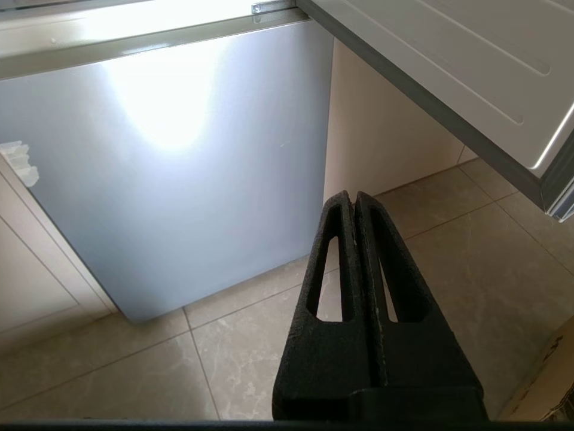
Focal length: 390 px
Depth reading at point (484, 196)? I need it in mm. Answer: About 1387 millimeters.
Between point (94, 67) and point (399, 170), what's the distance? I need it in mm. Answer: About 925 millimeters.
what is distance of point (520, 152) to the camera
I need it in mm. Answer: About 385 millimeters.
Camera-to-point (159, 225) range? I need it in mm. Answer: About 891 millimeters.
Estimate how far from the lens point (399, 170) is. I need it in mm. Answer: About 1251 millimeters.
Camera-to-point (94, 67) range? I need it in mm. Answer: About 615 millimeters.
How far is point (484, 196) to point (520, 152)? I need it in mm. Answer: About 1118 millimeters.
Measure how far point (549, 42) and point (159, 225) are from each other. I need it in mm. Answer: About 789 millimeters.
